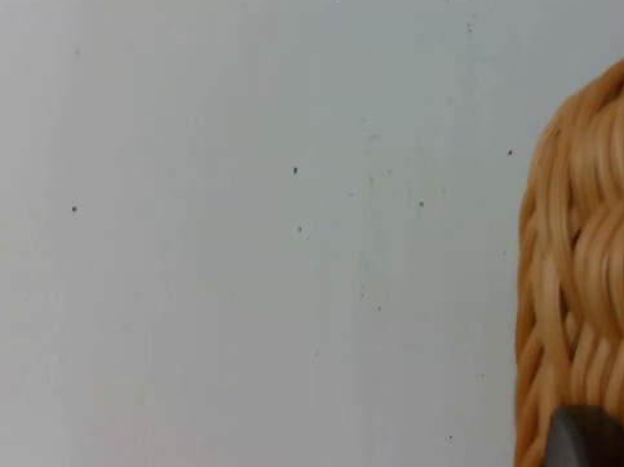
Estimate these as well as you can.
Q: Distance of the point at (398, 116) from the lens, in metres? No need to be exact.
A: Approx. 0.20 m.
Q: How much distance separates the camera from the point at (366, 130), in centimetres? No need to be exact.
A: Approx. 20 cm.
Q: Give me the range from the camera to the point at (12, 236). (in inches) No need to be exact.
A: Approx. 7 in.
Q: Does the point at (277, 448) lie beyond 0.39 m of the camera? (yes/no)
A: No.
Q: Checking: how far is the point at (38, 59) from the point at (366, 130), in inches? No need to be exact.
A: Approx. 3 in.
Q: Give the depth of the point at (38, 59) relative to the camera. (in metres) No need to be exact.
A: Approx. 0.17 m.
